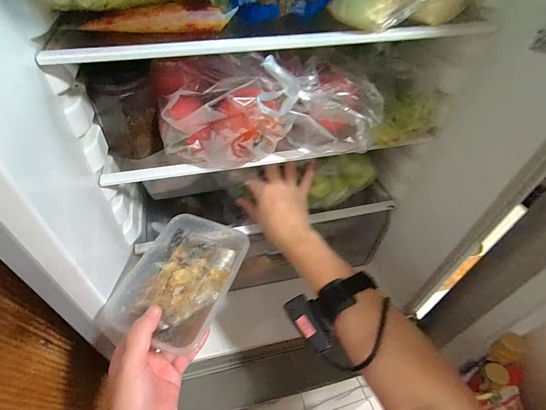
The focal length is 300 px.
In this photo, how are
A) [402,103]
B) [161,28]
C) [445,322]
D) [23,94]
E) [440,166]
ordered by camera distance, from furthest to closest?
[445,322] > [440,166] > [402,103] > [161,28] > [23,94]

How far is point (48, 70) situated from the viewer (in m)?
0.247

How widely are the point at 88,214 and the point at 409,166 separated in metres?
0.445

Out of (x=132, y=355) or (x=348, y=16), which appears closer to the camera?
(x=132, y=355)

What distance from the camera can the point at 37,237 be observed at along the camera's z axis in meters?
0.221

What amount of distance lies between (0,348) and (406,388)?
1.454 ft

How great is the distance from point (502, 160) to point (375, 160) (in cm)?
19.4

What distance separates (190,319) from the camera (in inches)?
12.70

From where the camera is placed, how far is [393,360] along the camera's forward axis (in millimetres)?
300

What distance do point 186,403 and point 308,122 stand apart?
83.5cm

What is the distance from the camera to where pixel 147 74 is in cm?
33.5

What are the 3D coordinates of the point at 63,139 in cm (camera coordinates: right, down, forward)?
(-19.1, -5.9, 26.1)

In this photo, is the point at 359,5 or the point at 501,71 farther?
the point at 501,71

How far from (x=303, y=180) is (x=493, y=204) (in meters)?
0.241

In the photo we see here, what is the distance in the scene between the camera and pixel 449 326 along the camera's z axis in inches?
19.42

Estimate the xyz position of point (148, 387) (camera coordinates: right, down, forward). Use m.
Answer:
(-0.117, 0.171, 0.260)

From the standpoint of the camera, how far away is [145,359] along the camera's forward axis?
0.267m

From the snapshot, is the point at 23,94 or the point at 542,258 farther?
the point at 542,258

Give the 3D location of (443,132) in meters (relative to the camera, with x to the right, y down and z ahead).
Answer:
(0.221, -0.093, 0.416)

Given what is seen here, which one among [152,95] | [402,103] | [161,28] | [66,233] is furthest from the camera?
[402,103]

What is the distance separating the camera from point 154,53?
1.019 ft

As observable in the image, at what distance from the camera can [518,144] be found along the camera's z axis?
0.335m

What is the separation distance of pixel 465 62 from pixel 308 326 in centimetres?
35.6
